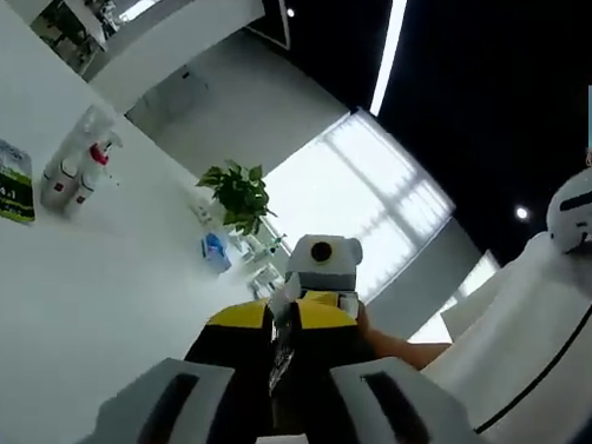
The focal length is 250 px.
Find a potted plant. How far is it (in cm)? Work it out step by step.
Location: (237, 187)
Edges: (224, 168), (260, 222)
Apparent span = √((260 - 224)² + (222 - 168)²) = 65 px
Physical span ≈ 32.1 cm
Distance from the camera = focal length × physical span / apparent span = 250 × 32.1 / 65 = 123.5 cm
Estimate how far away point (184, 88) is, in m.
3.092
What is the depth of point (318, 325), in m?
0.079
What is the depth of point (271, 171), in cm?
267.5
